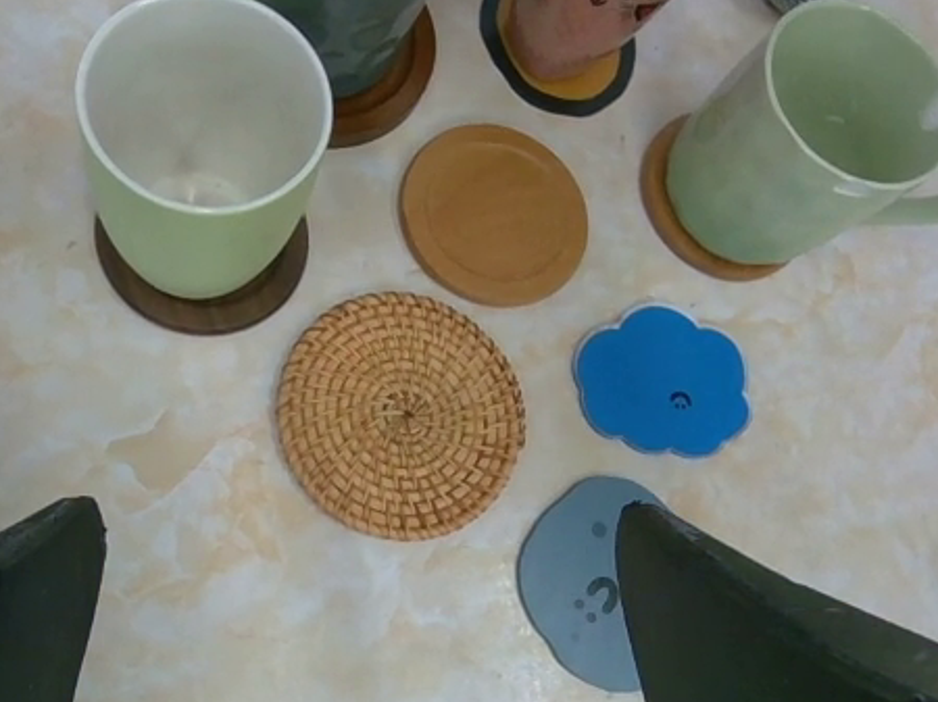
**Quick check: width of the woven coaster at (401, 425), in inches?**
The woven coaster at (401, 425): about 4.2in.

**Range to the pale green cup at (820, 113), in inches?**
I'd say 16.2in.

**Find the distance between the grey-blue coaster at (568, 586) and the camera. (Unit: inches)**
Roughly 15.0in.

